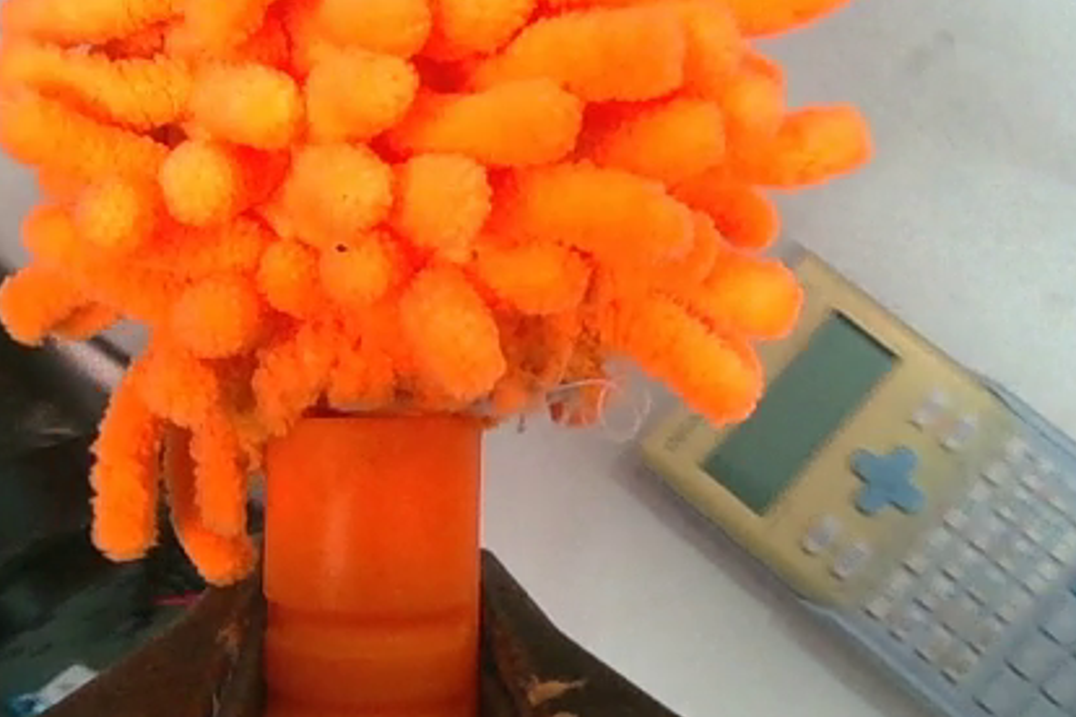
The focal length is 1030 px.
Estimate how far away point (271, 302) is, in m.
0.10
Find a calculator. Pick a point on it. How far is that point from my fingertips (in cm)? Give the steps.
Where the fingertips would meet: at (378, 564), depth: about 14.9 cm
Calculator: at (931, 518), depth: about 28.1 cm
Ahead = object depth - fingertip depth = 28.1 - 14.9 = 13.2 cm
Right of the fingertips: about 15.0 cm
Down from the fingertips: about 0.3 cm
Straight-line distance = sqrt(ahead^2 + right^2 + down^2) = sqrt(13.2^2 + 15.0^2 + 0.3^2) = 20.0 cm
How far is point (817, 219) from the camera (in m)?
0.31
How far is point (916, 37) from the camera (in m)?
0.31
